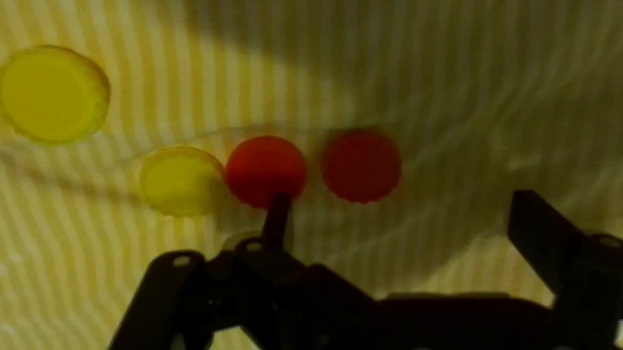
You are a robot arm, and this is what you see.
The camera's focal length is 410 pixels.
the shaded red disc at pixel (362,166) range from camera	15.2 cm
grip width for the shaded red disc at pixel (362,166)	3.0 cm
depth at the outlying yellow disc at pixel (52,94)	13.4 cm
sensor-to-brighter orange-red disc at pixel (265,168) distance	15.2 cm
